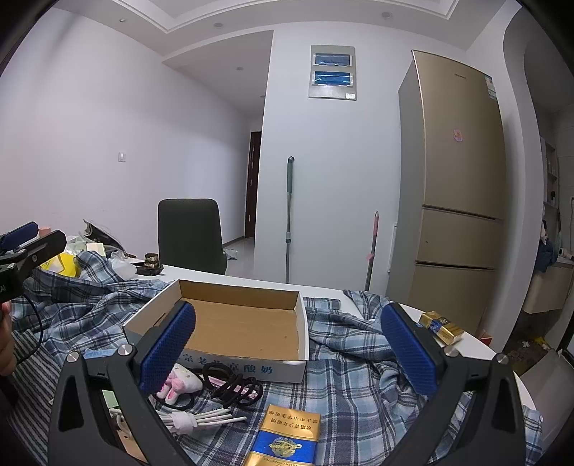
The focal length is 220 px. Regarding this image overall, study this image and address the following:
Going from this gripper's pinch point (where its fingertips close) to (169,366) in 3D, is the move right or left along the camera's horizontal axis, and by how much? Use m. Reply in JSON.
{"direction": "left", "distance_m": 0.051}

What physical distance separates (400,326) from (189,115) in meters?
2.975

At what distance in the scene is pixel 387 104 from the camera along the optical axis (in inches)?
46.07

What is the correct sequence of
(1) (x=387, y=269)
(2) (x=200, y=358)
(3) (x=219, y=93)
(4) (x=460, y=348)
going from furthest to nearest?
(3) (x=219, y=93), (1) (x=387, y=269), (4) (x=460, y=348), (2) (x=200, y=358)

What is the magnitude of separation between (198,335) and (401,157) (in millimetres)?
1441

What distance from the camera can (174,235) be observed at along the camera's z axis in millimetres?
1109

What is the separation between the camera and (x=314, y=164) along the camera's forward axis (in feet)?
4.521

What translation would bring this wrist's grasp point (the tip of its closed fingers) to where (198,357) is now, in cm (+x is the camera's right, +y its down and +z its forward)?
(-10.0, 9.7, 8.1)

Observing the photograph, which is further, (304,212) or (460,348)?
(304,212)

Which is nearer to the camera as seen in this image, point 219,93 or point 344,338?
point 344,338

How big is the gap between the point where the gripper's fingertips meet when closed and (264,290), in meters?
0.266

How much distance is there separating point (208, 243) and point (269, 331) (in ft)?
3.199

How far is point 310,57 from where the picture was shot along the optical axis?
1218 millimetres

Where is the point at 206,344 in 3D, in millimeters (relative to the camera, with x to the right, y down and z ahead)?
(-113, 149, 274)

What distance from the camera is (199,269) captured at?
1220mm

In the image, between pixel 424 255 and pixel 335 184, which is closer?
pixel 424 255

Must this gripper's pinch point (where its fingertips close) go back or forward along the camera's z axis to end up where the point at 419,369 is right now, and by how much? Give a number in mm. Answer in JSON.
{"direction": "back", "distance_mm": 65}

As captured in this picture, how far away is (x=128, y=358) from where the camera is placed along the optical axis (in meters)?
0.056

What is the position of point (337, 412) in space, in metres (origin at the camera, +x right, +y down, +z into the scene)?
(0.053, 0.179, 0.170)

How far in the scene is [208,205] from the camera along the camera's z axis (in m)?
1.131

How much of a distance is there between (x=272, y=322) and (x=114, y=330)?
0.270 meters

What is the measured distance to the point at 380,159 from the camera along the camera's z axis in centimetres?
126.3

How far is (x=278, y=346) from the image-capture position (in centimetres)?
29.0

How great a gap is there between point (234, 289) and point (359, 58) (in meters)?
1.717

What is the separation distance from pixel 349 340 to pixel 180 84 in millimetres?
2901

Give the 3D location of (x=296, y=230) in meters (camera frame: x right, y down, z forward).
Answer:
(0.067, -0.061, 1.480)

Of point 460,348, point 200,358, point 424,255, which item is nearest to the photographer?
point 200,358
